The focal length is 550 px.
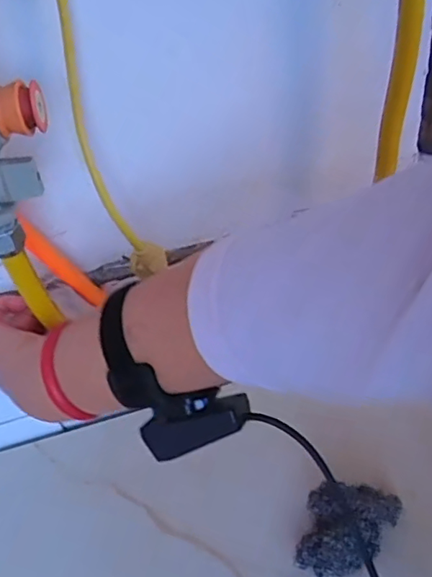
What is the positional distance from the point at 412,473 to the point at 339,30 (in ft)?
1.309

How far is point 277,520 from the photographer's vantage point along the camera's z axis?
0.515 m

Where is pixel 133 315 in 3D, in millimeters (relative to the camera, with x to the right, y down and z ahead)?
(-47, 15, 318)

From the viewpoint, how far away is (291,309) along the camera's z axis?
9.97 inches

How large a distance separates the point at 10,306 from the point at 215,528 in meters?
0.276

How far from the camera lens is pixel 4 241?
37.4 centimetres

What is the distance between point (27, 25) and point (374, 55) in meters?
0.278

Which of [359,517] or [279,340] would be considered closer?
[279,340]

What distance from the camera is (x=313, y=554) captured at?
0.466 metres

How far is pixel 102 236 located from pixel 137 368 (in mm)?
197

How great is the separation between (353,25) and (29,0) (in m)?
0.250

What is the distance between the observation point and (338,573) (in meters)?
0.458

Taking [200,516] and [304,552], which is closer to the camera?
[304,552]

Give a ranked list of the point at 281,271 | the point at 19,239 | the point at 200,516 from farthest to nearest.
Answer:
the point at 200,516 → the point at 19,239 → the point at 281,271

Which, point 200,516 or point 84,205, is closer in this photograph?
point 84,205

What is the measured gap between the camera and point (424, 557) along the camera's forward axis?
471 mm

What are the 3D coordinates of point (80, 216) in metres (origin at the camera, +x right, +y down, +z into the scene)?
(-0.115, -0.062, 0.472)

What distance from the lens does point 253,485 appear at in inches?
21.36

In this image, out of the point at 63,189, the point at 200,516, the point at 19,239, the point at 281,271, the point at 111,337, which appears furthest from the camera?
the point at 200,516

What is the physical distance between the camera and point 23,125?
318 mm

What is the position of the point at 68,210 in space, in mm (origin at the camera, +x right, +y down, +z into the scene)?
(-123, -66, 464)

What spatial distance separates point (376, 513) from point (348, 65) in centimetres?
38.8

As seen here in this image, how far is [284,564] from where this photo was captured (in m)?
0.482
